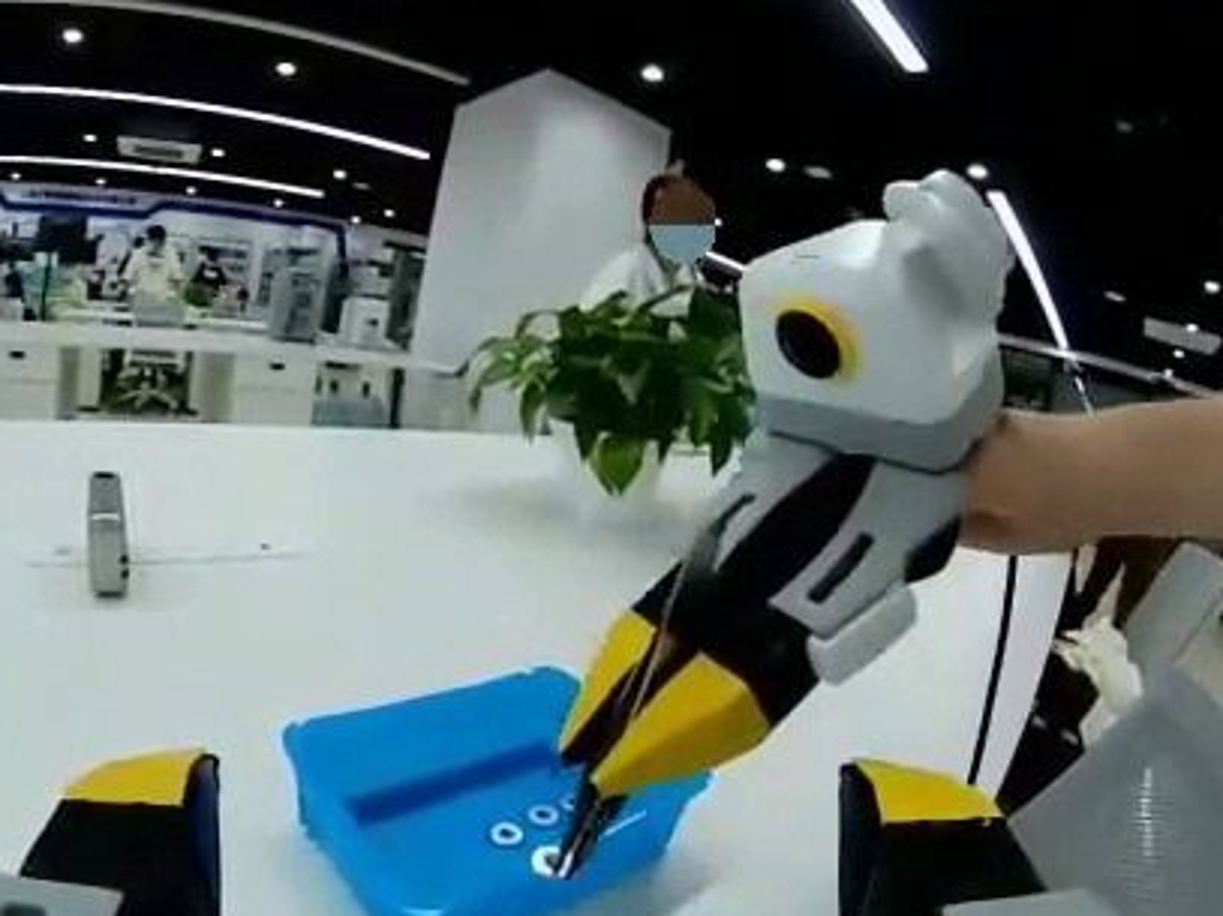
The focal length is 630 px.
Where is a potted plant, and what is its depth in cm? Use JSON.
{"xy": [644, 376], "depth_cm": 70.7}
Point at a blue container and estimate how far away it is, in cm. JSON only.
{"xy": [413, 782], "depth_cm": 28.6}
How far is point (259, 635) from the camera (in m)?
0.41
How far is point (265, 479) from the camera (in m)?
0.76
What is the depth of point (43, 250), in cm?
378.5
